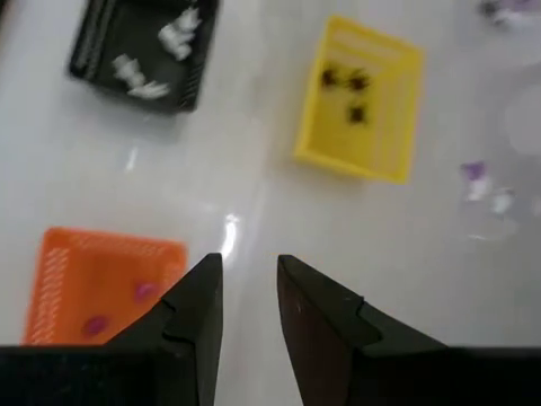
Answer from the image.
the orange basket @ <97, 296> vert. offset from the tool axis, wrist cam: Down 0.135 meters
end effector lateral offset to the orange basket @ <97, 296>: Left 0.121 meters
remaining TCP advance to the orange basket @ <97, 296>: 0.188 meters
